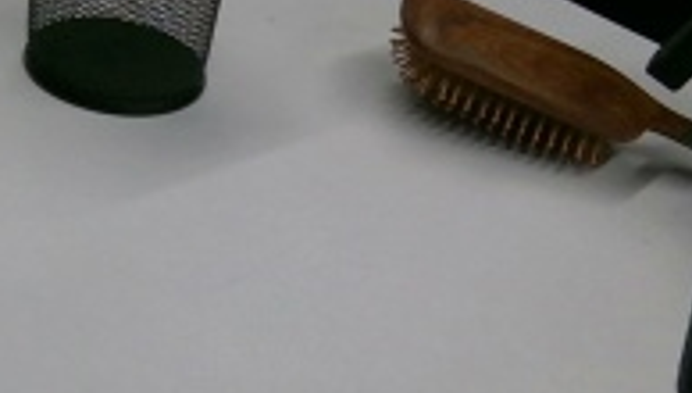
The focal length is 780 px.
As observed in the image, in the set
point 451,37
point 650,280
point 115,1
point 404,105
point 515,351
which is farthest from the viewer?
point 404,105

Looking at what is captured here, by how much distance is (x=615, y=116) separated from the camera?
384 mm

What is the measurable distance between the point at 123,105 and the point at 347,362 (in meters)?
0.155

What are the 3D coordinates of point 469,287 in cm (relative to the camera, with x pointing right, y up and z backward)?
(4.6, -3.5, -30.0)

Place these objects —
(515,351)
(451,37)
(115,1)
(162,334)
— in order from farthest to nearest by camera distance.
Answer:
1. (451,37)
2. (115,1)
3. (515,351)
4. (162,334)

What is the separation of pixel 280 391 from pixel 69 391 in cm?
6.2

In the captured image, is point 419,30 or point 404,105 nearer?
point 419,30

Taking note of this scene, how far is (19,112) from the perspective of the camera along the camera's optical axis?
307 mm

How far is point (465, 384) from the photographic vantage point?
25.6 centimetres

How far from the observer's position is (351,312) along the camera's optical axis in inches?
10.56

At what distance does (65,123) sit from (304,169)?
10.2 centimetres

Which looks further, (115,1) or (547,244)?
(547,244)

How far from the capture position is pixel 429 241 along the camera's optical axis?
31.8 cm

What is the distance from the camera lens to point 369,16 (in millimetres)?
504

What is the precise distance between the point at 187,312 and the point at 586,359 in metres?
0.145

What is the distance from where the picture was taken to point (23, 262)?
9.44 inches

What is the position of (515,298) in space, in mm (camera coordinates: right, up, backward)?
(64, -39, -303)

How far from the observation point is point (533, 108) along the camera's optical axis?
382 mm

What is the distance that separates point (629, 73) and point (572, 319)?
0.962 ft

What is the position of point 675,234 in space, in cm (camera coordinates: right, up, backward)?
(15.5, -1.8, -38.3)

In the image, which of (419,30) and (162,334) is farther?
(419,30)

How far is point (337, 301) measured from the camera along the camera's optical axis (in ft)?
0.889

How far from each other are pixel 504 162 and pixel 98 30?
202mm
